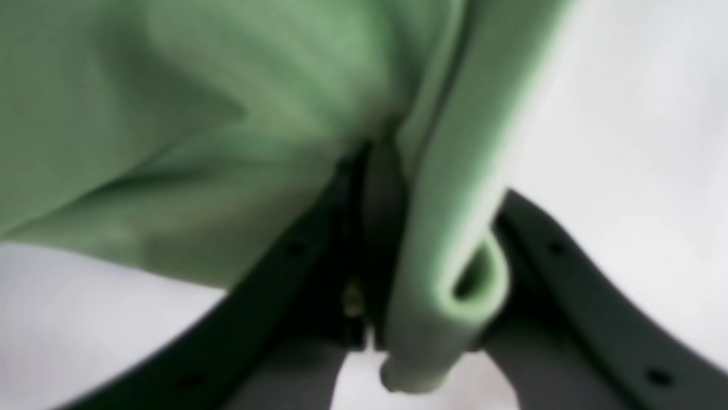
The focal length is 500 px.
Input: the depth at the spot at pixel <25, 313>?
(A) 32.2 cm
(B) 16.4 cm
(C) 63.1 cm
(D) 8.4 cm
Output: B
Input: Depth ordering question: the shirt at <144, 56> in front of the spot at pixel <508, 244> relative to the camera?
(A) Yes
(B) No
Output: B
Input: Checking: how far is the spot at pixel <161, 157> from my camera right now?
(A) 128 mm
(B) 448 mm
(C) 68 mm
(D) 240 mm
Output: A
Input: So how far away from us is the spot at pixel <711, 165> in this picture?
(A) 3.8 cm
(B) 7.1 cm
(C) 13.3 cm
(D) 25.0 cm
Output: C
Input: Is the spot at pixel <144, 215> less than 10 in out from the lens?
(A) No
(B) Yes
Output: B
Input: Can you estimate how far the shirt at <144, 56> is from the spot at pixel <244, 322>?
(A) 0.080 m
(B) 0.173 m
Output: A
